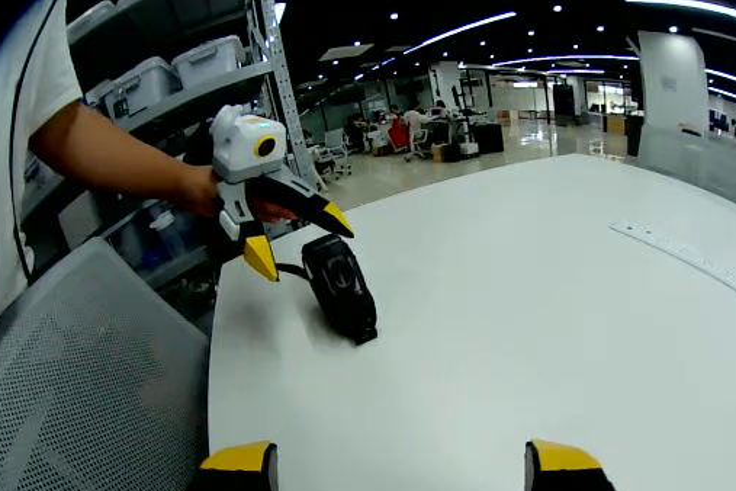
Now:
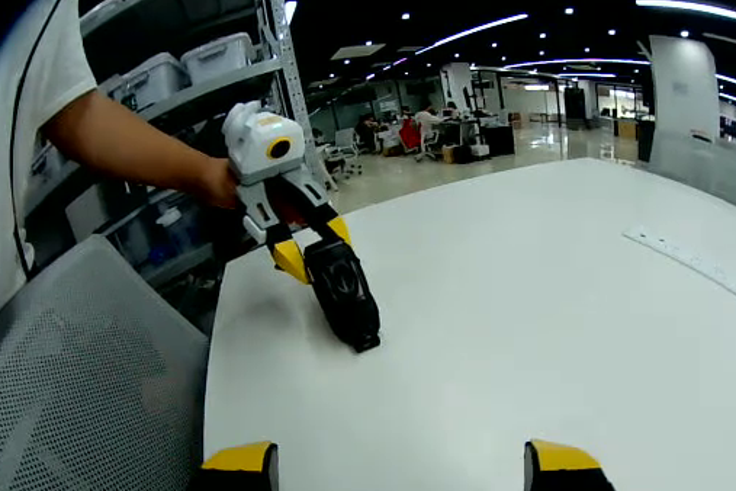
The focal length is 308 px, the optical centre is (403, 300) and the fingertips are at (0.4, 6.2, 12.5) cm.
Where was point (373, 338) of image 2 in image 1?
[371, 331]
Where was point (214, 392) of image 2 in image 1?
[216, 392]
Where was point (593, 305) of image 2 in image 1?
[582, 296]
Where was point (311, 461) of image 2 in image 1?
[309, 459]
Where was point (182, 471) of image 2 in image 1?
[186, 469]
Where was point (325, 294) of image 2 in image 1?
[324, 289]
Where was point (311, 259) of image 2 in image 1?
[310, 255]
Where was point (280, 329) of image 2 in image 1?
[279, 326]
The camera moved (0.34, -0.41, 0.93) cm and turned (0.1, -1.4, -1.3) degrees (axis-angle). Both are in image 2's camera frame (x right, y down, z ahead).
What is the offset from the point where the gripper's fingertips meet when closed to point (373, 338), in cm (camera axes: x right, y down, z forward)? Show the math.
Match in image 1: (371, 331)
Lens distortion: small
With the camera's turn undone = (371, 331) rotated by (-0.1, 1.4, 1.3) degrees = (378, 331)
Shift in y = 331 - 338 = -7 px, too small to triangulate
Estimated depth: about 27.1 cm
Right of the camera = (x - centre x) * depth / focal length = (373 - 403) * 27.1 / 308 = -2.6 cm
Down from the camera = (y - centre y) * depth / focal length = (338 - 300) * 27.1 / 308 = 3.3 cm
From the fingertips = (right, down, depth) - fingertips = (-2.6, 3.3, 27.1) - (0.4, 6.2, 12.5) = (-3.0, -2.9, 14.6) cm
Would the fingertips close on that exact spot? no
